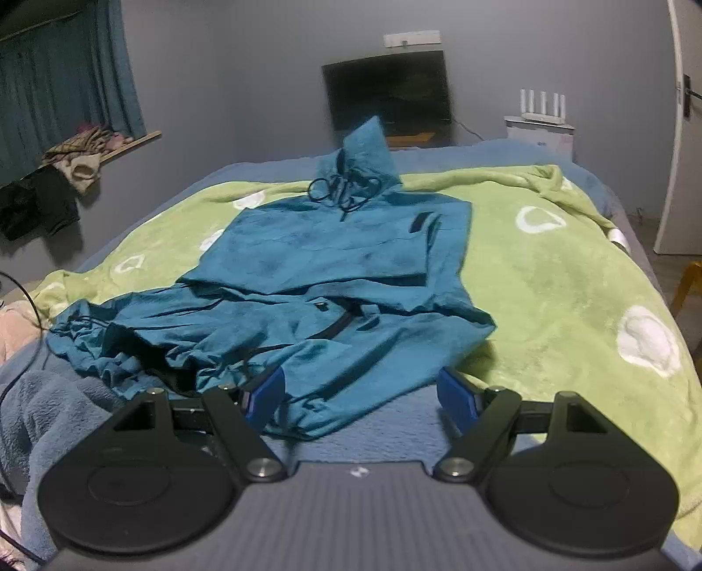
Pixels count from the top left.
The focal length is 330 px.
### Is a green blanket visible?
Yes.

### For this image, determine the depth of the dark screen.
About 5.6ft.

### Find the distance between the surface at (419, 530) and the surface at (242, 95).
About 9.4ft.

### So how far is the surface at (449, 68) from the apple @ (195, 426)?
Not in this picture.

### How far into the scene is the surface at (542, 161), counting from the camera?
About 2.6ft.

